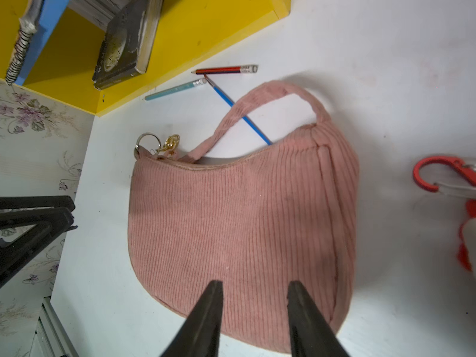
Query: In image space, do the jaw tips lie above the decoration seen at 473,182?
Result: no
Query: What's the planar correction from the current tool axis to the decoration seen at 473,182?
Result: right by 4.6 inches, up by 1.5 inches
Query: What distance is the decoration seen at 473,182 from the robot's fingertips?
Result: 5.0 inches
